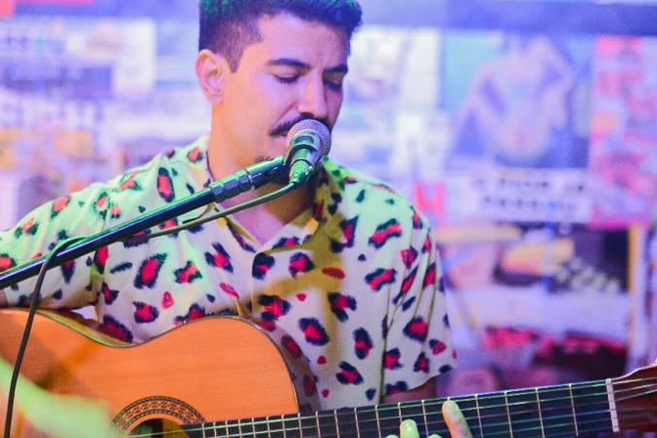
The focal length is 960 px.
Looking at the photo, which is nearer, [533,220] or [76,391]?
[76,391]

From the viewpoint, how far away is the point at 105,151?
2.68 meters

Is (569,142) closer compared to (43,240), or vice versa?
(43,240)

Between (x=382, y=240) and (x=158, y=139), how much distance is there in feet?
3.65

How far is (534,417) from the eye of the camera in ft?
4.75

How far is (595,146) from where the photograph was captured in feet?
8.71

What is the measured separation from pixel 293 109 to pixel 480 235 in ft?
3.84

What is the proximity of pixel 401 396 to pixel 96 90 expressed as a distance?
1.38 metres

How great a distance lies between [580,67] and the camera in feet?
8.68

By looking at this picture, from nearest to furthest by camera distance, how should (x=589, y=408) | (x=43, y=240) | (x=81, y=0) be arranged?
(x=589, y=408) < (x=43, y=240) < (x=81, y=0)

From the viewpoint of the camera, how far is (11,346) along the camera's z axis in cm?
160

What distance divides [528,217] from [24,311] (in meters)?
1.49

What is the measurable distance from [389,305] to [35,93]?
1.38 m

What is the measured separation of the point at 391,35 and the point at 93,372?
141 cm

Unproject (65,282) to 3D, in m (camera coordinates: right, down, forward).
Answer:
(-0.47, 0.11, 1.70)

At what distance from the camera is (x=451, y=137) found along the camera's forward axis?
2.66m

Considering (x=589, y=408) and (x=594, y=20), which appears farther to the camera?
(x=594, y=20)

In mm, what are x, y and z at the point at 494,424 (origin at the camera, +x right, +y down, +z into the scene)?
(250, 311, 1461)

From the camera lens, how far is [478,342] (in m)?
2.69

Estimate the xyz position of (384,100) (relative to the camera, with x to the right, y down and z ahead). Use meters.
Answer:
(0.15, -0.33, 2.66)

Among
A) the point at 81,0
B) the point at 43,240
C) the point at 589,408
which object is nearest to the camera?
the point at 589,408

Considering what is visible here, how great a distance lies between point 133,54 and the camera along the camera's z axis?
2.64 metres

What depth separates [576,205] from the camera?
2662 mm
